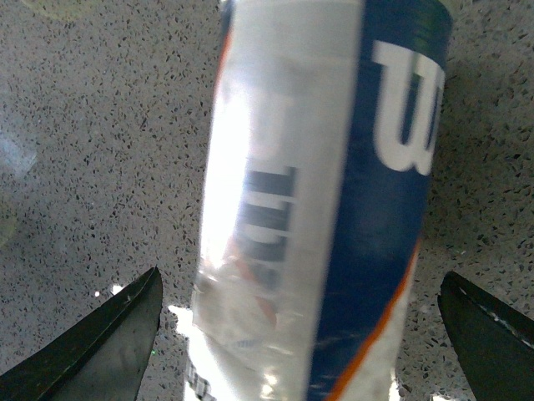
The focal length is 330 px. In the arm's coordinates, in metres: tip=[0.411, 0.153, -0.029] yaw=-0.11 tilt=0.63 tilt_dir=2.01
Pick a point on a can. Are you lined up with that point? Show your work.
Can: pixel (325, 192)
Going straight down, the gripper lands at: (293, 279)
Gap right in the picture ≈ 0.013 m
Gap up in the picture ≈ 0.026 m
Picture right, in the arm's axes = (cos(yaw), sin(yaw)) = (cos(-0.11), sin(-0.11)) = (0.994, -0.110)
Picture up, in the arm's axes = (-sin(yaw), cos(yaw)) = (0.110, 0.994)
Move = gap right × picture right + gap up × picture up = 0.013 × (0.994, -0.110) + 0.026 × (0.110, 0.994) = (0.016, 0.024) m
Goal = tip + move = (0.411, 0.153) + (0.016, 0.024) = (0.427, 0.177) m
Length of the move = √(0.016² + 0.024²) = 0.029 m
Lined up (within 0.02 m)? 0.029 ≥ 0.02, so no
